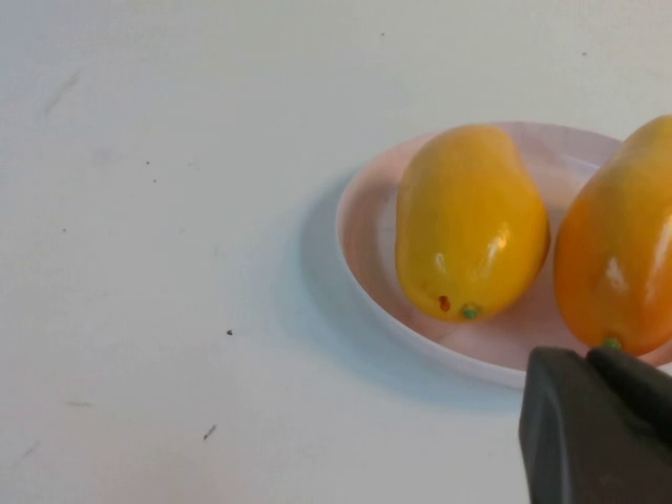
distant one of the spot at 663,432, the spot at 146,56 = spot at 146,56
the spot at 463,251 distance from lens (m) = 0.24
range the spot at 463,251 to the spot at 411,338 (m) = 0.04
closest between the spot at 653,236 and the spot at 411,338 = spot at 653,236
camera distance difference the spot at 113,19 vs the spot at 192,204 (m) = 0.21
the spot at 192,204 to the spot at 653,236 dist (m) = 0.24
